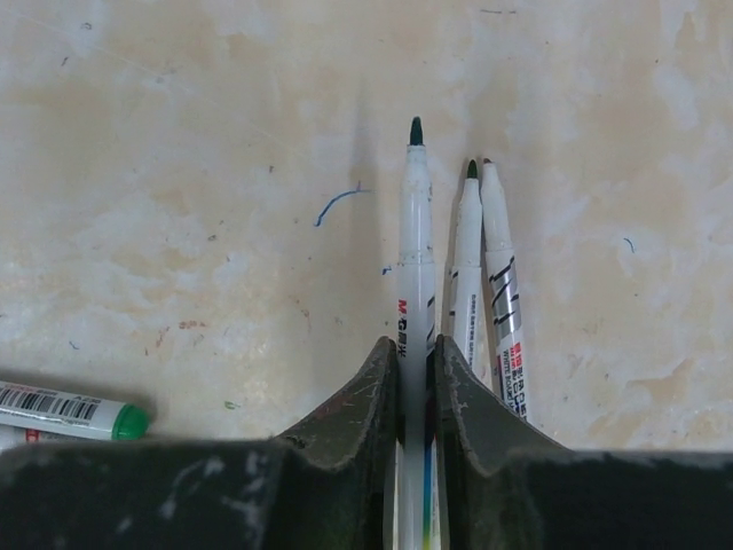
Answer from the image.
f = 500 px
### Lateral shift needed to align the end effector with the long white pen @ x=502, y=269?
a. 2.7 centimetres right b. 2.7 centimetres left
a

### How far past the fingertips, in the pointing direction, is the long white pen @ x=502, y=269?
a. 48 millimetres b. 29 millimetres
b

